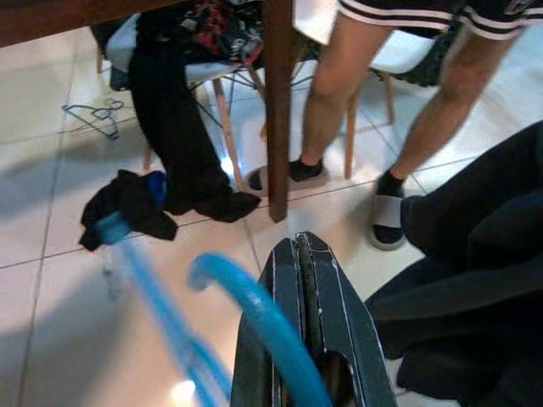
depth to the spot at pixel [387, 153]:
132 centimeters
camera-to-spot at pixel [123, 390] distance:
79 centimeters
the spot at pixel [123, 390]–the spot at pixel [497, 41] distance:
107 centimeters
